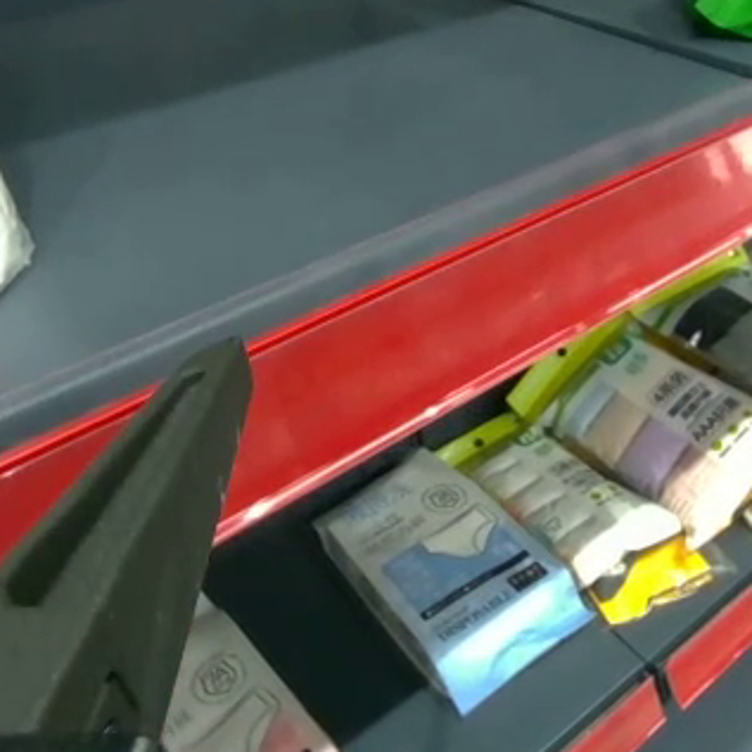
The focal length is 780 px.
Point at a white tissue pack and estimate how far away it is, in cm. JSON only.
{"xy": [466, 587], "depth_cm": 56.6}
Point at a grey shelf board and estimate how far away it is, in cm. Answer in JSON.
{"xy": [276, 129], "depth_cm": 27.5}
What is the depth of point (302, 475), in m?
0.20
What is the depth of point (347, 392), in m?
0.20
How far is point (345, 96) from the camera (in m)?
0.29
